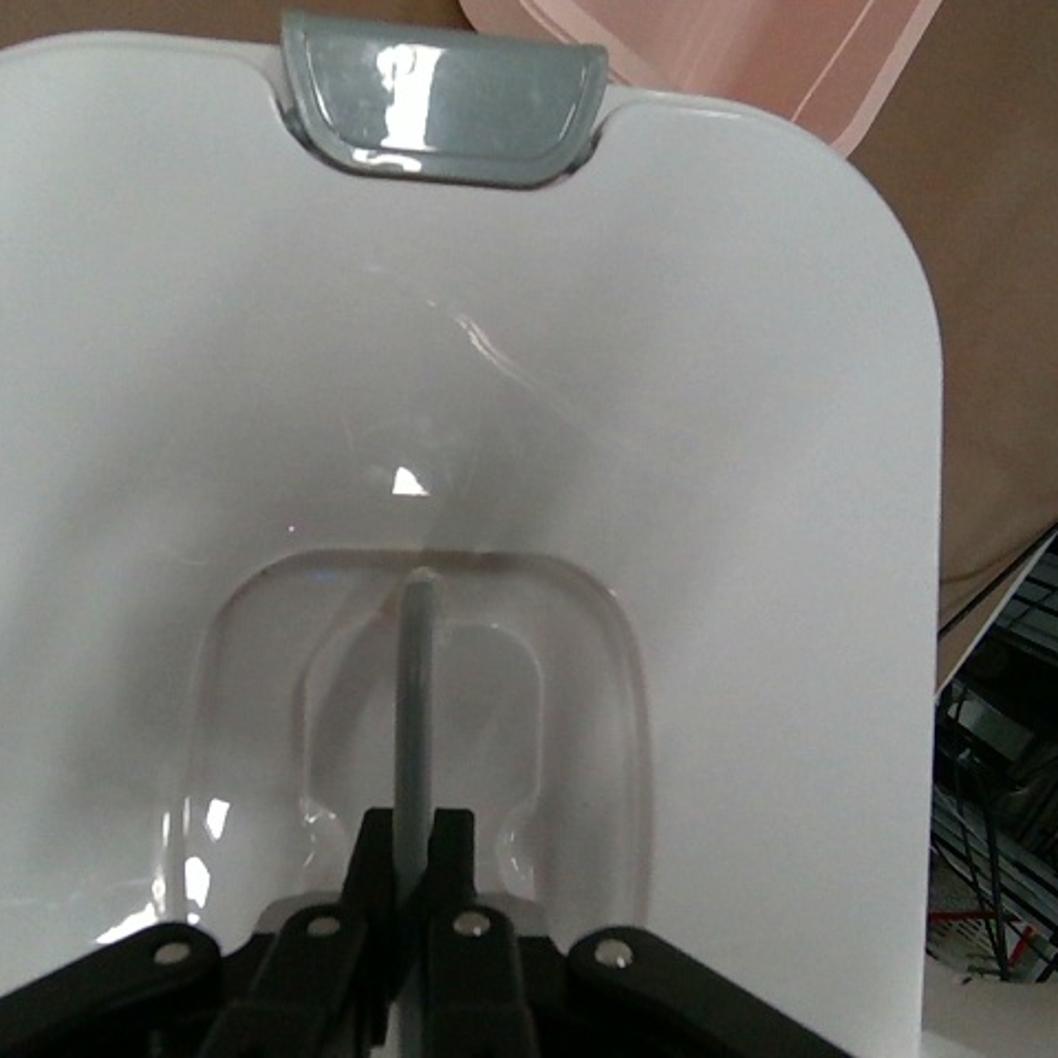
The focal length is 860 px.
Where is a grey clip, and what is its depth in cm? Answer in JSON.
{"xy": [397, 100], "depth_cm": 16.1}
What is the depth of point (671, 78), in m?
0.522
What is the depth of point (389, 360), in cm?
17.6
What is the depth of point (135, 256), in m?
0.165
